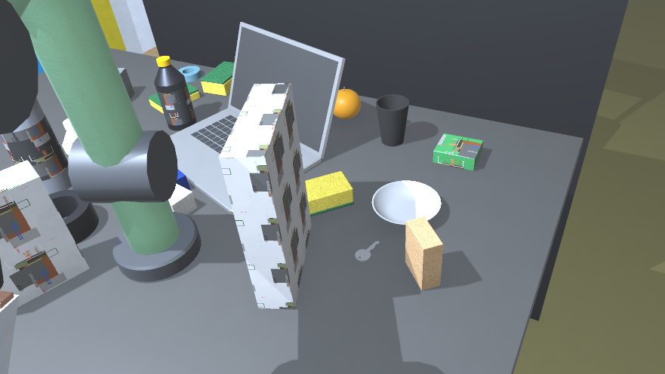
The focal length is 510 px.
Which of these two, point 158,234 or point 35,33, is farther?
point 158,234

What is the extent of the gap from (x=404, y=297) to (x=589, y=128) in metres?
0.815

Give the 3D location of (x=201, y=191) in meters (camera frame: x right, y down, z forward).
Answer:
(-0.259, 0.010, 1.004)

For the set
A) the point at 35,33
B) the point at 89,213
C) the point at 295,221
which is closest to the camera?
the point at 35,33

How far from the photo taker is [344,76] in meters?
1.565

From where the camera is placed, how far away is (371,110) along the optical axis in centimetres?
120.8

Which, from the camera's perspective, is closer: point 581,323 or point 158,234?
point 158,234

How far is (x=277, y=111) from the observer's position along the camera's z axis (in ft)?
2.193

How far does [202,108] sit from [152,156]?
0.575 meters

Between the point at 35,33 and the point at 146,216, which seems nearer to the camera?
the point at 35,33

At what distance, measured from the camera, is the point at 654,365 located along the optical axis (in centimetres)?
160.4

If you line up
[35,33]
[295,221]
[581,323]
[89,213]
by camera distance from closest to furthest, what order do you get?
[35,33] → [295,221] → [89,213] → [581,323]

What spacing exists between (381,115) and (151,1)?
3.834 ft

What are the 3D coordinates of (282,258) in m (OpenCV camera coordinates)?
(-0.068, 0.097, 0.693)

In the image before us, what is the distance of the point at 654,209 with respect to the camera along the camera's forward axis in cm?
215.3

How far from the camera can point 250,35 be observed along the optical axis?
45.38 inches

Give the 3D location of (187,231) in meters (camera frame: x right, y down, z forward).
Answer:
(-0.248, 0.075, 0.867)

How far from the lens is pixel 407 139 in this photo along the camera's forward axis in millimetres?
1097

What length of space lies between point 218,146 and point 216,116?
5.45 inches

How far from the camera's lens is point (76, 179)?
725mm

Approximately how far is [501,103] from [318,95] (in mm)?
588

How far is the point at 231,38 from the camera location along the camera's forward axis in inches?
67.08

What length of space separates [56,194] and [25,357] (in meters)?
0.332
